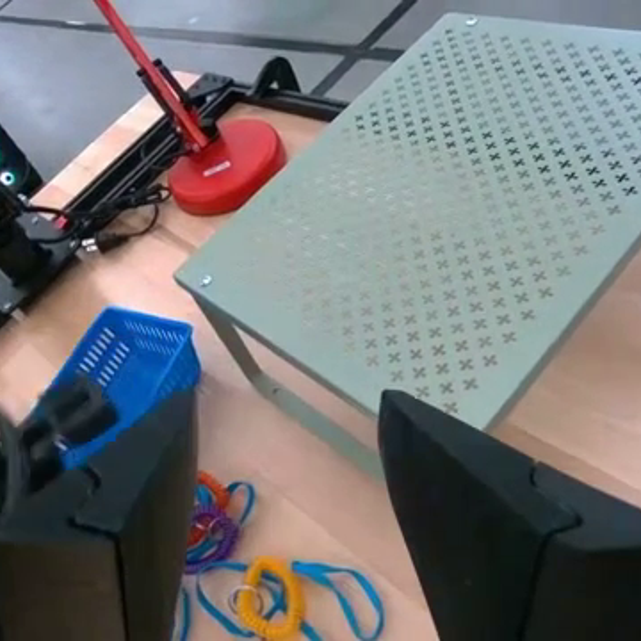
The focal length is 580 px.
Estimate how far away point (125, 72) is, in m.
3.106
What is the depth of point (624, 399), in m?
0.392
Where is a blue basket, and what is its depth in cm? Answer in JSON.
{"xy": [134, 355], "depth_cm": 58.2}
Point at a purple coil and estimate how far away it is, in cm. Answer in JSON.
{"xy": [221, 526], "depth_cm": 43.4}
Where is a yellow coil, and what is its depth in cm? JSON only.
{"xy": [250, 615], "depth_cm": 39.2}
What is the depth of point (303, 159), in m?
0.429
